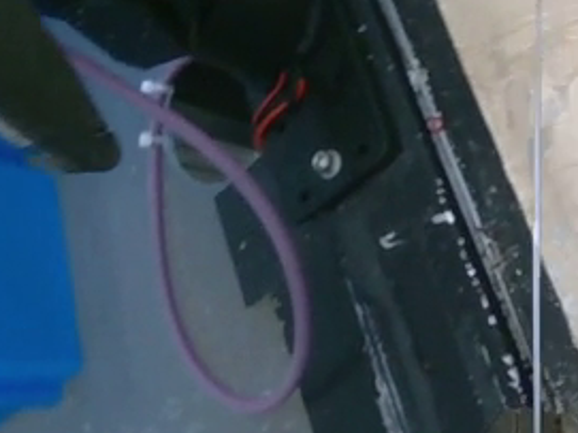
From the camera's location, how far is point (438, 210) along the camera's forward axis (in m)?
0.403

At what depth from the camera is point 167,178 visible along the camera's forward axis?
54.4 cm

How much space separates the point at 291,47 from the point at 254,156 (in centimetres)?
6.3

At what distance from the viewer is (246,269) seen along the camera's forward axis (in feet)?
1.589

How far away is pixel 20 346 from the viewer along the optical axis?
0.552 meters

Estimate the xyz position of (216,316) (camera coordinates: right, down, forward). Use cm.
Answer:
(-3.4, 5.1, 49.7)

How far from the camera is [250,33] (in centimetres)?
44.2

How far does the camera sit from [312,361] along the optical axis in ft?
1.441

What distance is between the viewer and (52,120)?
0.158m

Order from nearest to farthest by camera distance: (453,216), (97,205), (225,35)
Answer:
(453,216)
(225,35)
(97,205)

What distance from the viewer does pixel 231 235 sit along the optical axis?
49.6 cm

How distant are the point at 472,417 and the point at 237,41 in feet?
0.653

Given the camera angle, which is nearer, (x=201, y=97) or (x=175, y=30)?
(x=175, y=30)

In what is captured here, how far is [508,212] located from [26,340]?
0.972ft

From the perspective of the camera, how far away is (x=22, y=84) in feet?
0.512

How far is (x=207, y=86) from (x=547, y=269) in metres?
0.223

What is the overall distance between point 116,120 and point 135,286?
0.102 meters

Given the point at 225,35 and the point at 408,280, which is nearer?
the point at 408,280

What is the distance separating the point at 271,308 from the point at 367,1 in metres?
0.154

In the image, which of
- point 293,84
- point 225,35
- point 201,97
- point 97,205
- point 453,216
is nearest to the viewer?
point 453,216

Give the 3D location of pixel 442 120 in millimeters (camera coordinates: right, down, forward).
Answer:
(68, -43, 415)

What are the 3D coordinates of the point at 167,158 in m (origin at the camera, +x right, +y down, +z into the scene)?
(-0.062, -0.031, 0.547)
